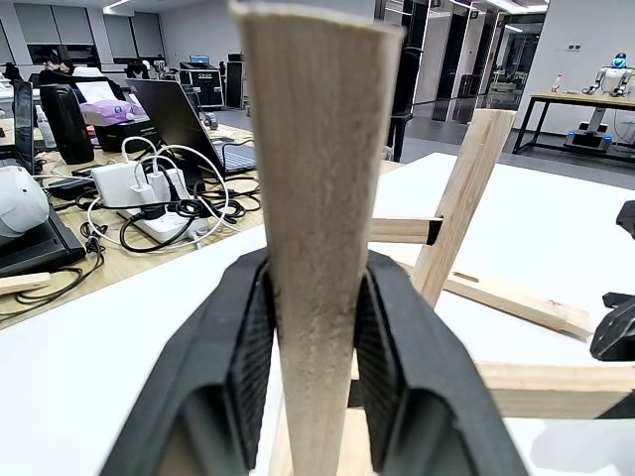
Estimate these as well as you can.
Question: So how far is the spot at (530, 395) from the spot at (101, 416), in meters? Format: JSON
Answer: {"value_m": 0.299}

Question: Tell me how far into the scene the spot at (265, 346) sits, measured from the camera. In meters, please. Format: JSON
Answer: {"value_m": 0.073}

Question: Which is closer to where the photo was taken from, the spot at (132, 362) or the spot at (101, 416)? Format: JSON
Answer: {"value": "spot at (101, 416)"}

Question: need distance the spot at (132, 362) to the spot at (318, 288)
In meters, please. Format: JSON
Answer: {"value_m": 0.300}

